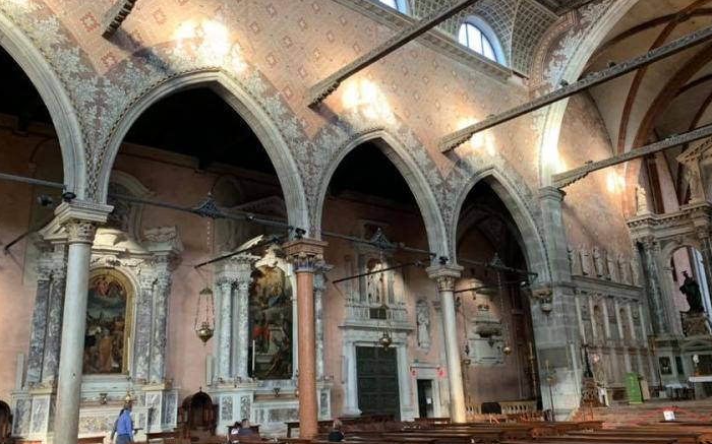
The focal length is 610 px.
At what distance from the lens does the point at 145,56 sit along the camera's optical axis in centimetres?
1159

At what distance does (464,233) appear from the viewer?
24.9m

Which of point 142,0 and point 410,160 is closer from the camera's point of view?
point 142,0

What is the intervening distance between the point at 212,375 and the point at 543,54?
15.3m

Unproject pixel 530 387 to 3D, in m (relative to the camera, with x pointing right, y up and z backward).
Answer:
(7.10, -6.75, -24.91)

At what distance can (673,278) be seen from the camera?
2847 centimetres

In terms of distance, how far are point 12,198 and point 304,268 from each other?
23.7ft

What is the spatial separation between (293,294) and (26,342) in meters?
7.26

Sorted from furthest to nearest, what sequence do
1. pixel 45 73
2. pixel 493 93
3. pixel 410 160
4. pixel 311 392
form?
pixel 493 93 → pixel 410 160 → pixel 311 392 → pixel 45 73

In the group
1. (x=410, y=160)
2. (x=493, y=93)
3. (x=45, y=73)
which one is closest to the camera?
(x=45, y=73)

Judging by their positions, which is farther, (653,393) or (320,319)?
(653,393)

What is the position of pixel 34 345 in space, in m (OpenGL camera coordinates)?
(-7.16, -2.76, -13.57)

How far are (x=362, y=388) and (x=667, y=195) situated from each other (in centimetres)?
1742

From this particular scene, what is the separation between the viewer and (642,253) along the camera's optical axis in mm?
25076

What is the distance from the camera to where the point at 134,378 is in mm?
14717

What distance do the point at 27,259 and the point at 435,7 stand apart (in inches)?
511

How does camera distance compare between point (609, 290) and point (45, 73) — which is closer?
point (45, 73)

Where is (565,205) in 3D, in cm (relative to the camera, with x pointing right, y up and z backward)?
(739, 58, -2162)

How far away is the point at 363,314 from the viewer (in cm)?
2003

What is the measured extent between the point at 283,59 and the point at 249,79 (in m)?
1.25

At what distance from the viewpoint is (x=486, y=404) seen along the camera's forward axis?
21.5 meters

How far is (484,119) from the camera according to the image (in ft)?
59.2

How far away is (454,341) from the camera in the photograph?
1594 centimetres
